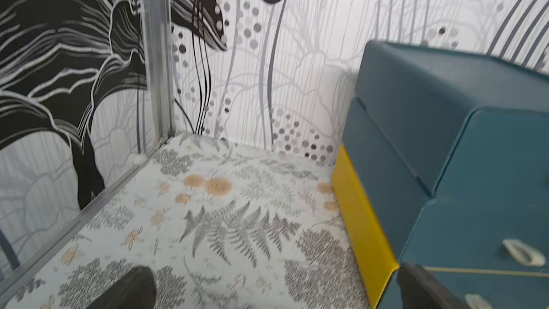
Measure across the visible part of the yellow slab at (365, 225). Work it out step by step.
Physical span ≈ 17.8 cm
Edge pixels: (340, 147), (385, 287)
Span in the image = √((385 − 340)² + (287 − 147)²) = 147 px
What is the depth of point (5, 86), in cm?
26.4
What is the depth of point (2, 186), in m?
0.282
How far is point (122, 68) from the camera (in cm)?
41.5
